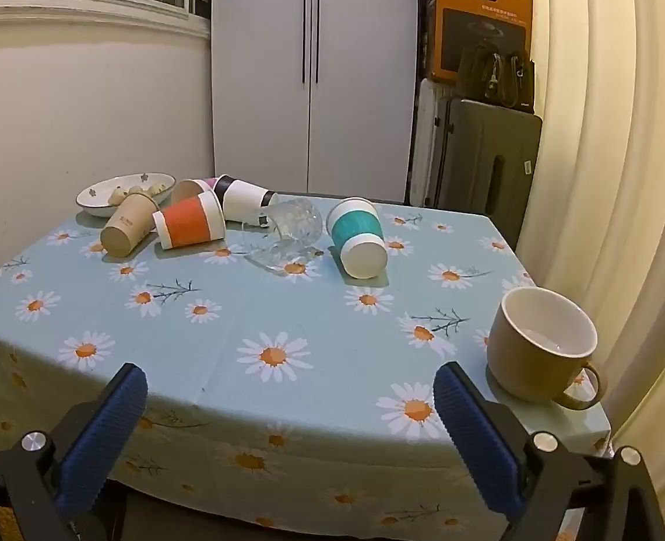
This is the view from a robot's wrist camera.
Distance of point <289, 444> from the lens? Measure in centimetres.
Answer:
25.1 cm
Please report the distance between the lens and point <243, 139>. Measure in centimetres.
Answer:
170.3 cm
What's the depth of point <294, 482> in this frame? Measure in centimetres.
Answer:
28.2 cm
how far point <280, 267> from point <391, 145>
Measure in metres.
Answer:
1.415 m
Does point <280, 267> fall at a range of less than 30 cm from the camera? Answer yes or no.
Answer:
No
